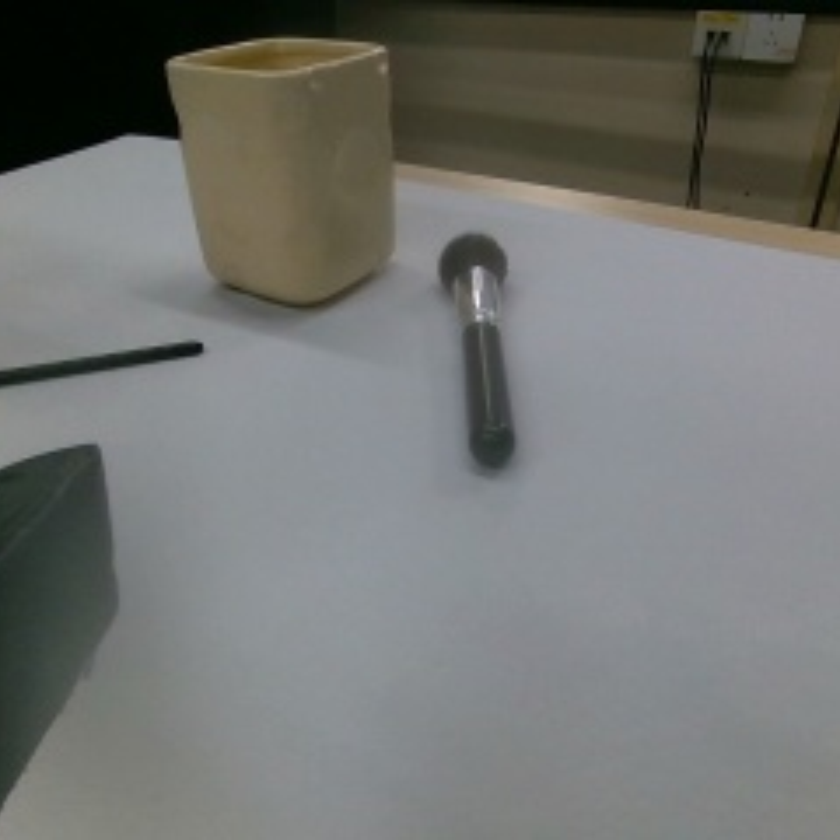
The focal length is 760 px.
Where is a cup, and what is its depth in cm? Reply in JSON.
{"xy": [281, 96], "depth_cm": 31.2}
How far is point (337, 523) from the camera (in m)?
0.243
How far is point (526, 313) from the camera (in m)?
0.360
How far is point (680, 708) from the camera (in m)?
0.183
